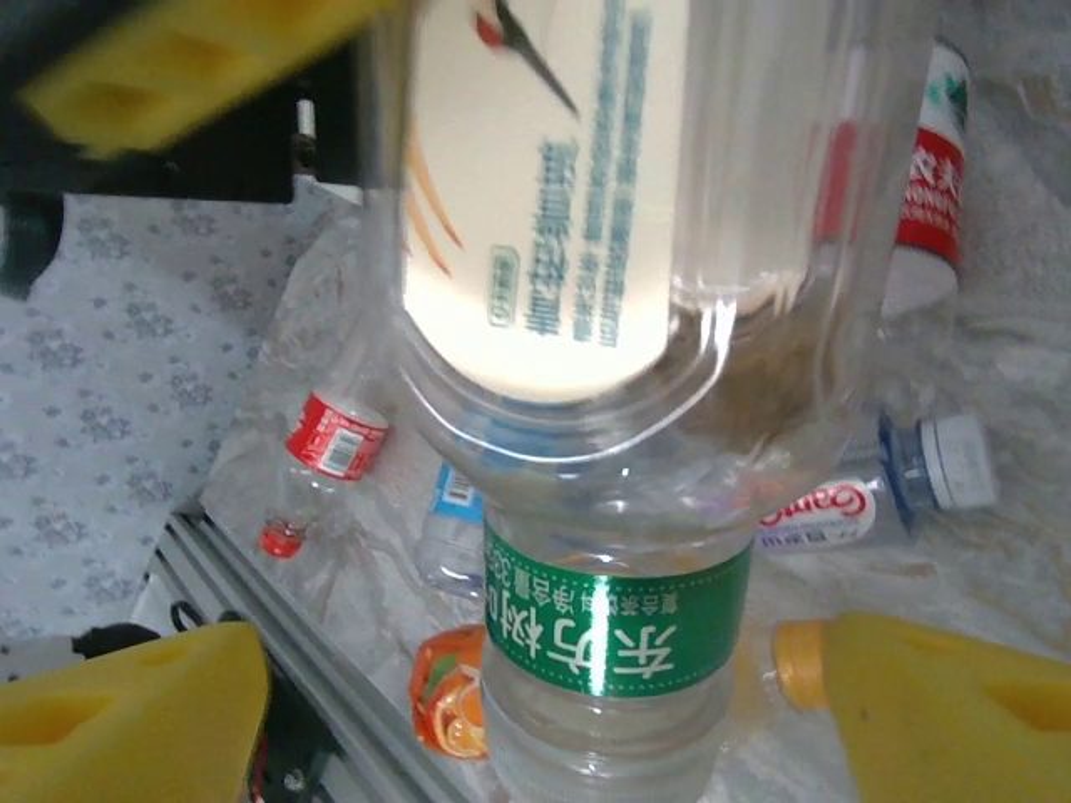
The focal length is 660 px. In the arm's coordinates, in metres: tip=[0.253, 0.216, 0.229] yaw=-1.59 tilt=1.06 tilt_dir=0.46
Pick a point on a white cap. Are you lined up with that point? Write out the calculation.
White cap: at (954, 442)
Going straight down, the gripper lands at: (545, 649)
Offset right in the picture ≈ 0.041 m
Offset up in the picture ≈ 0.071 m
Picture right, in the arm's axes = (cos(yaw), sin(yaw)) = (cos(-1.59), sin(-1.59)) = (-0.019, -1.000)
Picture up, in the arm's axes = (-sin(yaw), cos(yaw)) = (1.000, -0.019)
Move = offset right × picture right + offset up × picture up = 0.041 × (-0.019, -1.000) + 0.071 × (1.000, -0.019) = (0.070, -0.042) m
Goal = tip + move = (0.253, 0.216) + (0.070, -0.042) = (0.323, 0.174) m
Length of the move = √(0.070² + (-0.042)²) = 0.082 m
Lined up (within 0.02 m)? 0.082 ≥ 0.02, so no
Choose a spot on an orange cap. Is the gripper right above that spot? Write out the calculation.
Orange cap: at (797, 639)
Going straight down, the gripper lands at: (545, 649)
Offset right in the picture ≈ -0.024 m (measured parallel to the ground, though from here the point appears right of the landing spot)
Offset up in the picture ≈ 0.014 m
Picture right, in the arm's axes = (cos(yaw), sin(yaw)) = (cos(-1.59), sin(-1.59)) = (-0.019, -1.000)
Picture up, in the arm's axes = (-sin(yaw), cos(yaw)) = (1.000, -0.019)
Move = offset right × picture right + offset up × picture up = -0.024 × (-0.019, -1.000) + 0.014 × (1.000, -0.019) = (0.014, 0.024) m
Goal = tip + move = (0.253, 0.216) + (0.014, 0.024) = (0.267, 0.240) m
Length of the move = √(0.014² + 0.024²) = 0.028 m
Lined up (within 0.02 m)? 0.028 ≥ 0.02, so no
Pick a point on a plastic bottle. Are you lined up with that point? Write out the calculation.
Plastic bottle: at (897, 475)
Going straight down, the gripper lands at: (545, 649)
Offset right in the picture ≈ 0.022 m
Offset up in the picture ≈ 0.062 m
Picture right, in the arm's axes = (cos(yaw), sin(yaw)) = (cos(-1.59), sin(-1.59)) = (-0.019, -1.000)
Picture up, in the arm's axes = (-sin(yaw), cos(yaw)) = (1.000, -0.019)
Move = offset right × picture right + offset up × picture up = 0.022 × (-0.019, -1.000) + 0.062 × (1.000, -0.019) = (0.062, -0.023) m
Goal = tip + move = (0.253, 0.216) + (0.062, -0.023) = (0.315, 0.193) m
Length of the move = √(0.062² + (-0.023)²) = 0.066 m
Lined up (within 0.02 m)? 0.066 ≥ 0.02, so no
